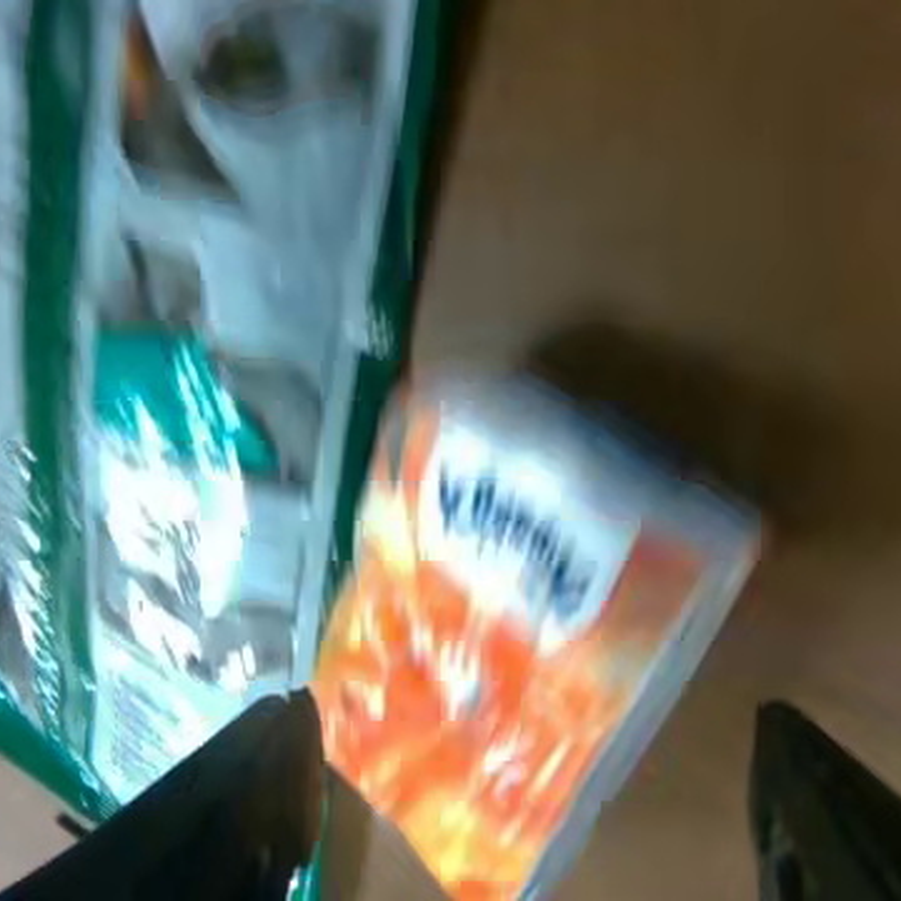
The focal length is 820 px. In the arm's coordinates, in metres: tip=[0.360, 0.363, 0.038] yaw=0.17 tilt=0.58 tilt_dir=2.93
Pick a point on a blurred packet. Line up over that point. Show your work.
Blurred packet: at (521, 624)
Going straight down, the gripper lands at: (591, 671)
Offset right in the image ~ -0.011 m
Offset up in the image ~ 0.004 m
Image right, in the arm's axes = (cos(yaw), sin(yaw)) = (cos(0.17), sin(0.17)) = (0.986, 0.169)
Image up, in the arm's axes = (-sin(yaw), cos(yaw)) = (-0.169, 0.986)
Move = offset right * image right + offset up * image up = -0.011 * (0.986, 0.169) + 0.004 * (-0.169, 0.986) = (-0.012, 0.002) m
New position = tip + move = (0.360, 0.363) + (-0.012, 0.002) = (0.348, 0.365) m
Length of the move = sqrt((-0.012)**2 + 0.002**2) = 0.012 m
Lined up already (within 0.02 m)? 0.012 < 0.02, so yes
